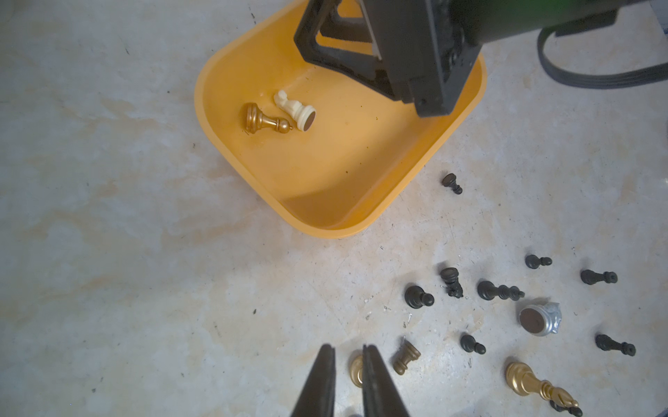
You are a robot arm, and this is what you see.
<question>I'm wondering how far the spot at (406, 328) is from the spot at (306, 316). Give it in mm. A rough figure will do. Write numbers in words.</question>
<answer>ninety-nine millimetres</answer>
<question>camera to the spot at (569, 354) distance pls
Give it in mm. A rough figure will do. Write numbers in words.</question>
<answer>two hundred sixty-three millimetres</answer>
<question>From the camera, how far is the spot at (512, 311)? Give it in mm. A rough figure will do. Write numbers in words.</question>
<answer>two hundred fifty-seven millimetres</answer>
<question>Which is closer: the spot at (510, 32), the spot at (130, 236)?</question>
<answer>the spot at (510, 32)</answer>
